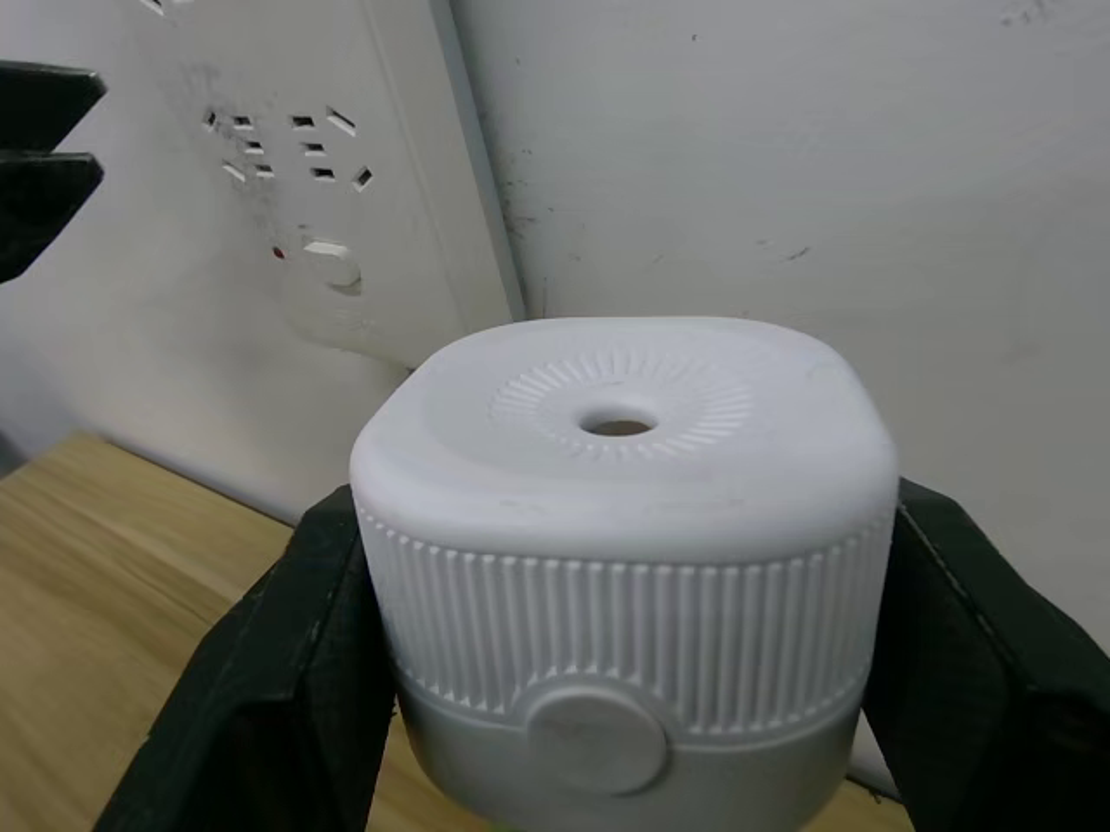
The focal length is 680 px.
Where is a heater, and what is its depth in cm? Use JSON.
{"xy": [621, 520], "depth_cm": 5.8}
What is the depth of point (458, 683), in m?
0.066
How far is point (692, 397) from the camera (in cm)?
8.1
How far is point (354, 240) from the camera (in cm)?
17.6
